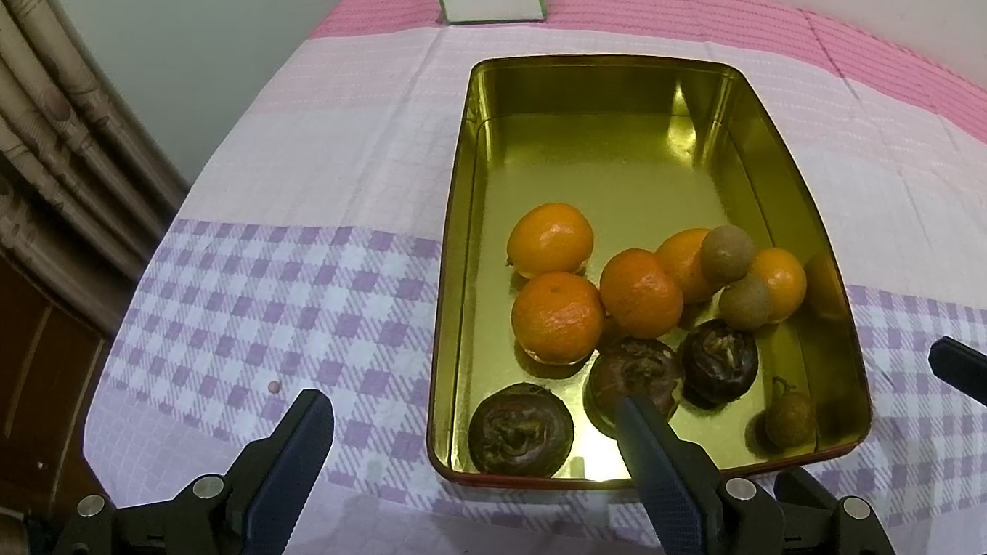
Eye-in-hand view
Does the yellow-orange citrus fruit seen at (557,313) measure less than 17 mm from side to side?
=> no
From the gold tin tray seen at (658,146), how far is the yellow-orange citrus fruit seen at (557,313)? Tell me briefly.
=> Estimated: 153 mm.
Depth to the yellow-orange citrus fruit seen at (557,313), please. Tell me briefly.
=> Depth: 176 mm.
